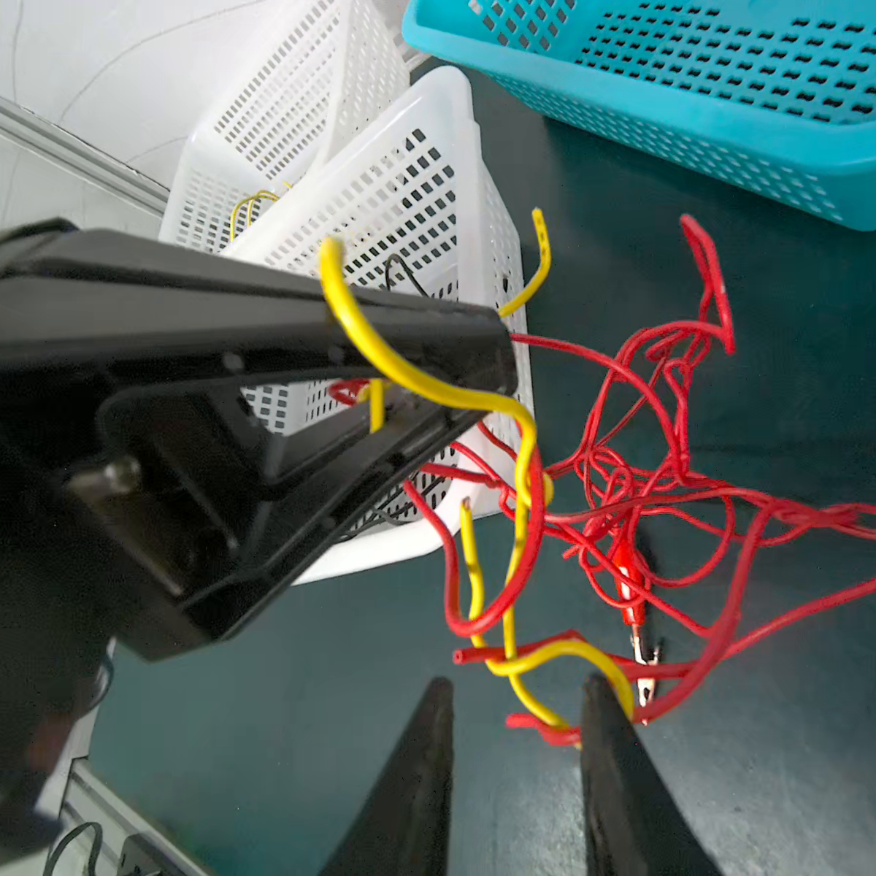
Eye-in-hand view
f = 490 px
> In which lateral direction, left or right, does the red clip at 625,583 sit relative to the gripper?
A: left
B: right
B
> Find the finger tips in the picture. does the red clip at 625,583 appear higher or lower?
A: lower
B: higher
B
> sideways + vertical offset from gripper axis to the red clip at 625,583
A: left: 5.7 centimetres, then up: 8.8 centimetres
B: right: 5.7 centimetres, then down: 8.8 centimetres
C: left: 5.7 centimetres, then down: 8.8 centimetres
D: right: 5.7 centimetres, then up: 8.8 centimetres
B
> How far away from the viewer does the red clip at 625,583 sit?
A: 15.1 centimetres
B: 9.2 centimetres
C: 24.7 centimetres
C
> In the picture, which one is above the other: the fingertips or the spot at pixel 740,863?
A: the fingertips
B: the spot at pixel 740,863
A
